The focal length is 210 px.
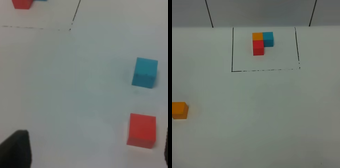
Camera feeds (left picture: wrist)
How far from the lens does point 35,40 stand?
50.0 cm

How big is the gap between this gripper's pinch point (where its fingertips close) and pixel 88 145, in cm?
24.0

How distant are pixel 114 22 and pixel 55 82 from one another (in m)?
0.224

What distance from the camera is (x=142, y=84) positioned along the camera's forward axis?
1.321 ft

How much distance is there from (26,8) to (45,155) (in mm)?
397

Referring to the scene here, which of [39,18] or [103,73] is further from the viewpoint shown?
[39,18]

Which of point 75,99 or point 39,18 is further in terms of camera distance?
point 39,18

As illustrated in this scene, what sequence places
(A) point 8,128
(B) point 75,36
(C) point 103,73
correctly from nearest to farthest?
1. (A) point 8,128
2. (C) point 103,73
3. (B) point 75,36

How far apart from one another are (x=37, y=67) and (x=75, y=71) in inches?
3.15

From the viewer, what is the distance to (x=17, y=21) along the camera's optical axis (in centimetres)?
54.5

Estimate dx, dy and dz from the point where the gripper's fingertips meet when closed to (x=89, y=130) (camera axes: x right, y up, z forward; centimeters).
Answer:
(0.5, -4.9, 24.5)

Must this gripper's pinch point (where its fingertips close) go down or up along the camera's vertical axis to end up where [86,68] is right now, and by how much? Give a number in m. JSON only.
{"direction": "up", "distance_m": 0.062}

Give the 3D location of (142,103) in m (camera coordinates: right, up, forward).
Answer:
(0.107, -0.035, 0.392)

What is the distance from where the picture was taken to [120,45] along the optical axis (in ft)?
1.585

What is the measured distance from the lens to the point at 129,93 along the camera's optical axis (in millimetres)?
405

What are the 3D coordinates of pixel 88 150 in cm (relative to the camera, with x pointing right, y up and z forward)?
(0.7, -10.7, 34.4)

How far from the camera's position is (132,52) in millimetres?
468

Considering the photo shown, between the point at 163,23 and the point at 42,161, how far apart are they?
415 millimetres

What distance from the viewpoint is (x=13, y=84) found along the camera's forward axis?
42.7 centimetres

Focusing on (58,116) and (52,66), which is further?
(52,66)

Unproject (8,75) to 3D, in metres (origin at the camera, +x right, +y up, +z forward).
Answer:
(-0.154, 0.018, 0.442)

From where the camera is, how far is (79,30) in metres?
0.518

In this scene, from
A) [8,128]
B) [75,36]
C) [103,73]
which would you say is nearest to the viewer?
[8,128]

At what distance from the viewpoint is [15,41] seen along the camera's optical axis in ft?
1.646

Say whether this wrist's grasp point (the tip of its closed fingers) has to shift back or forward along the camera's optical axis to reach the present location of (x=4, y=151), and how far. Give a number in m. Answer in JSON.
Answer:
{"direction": "back", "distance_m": 0.027}

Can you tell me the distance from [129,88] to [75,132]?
13.4cm

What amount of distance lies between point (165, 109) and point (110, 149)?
125 mm
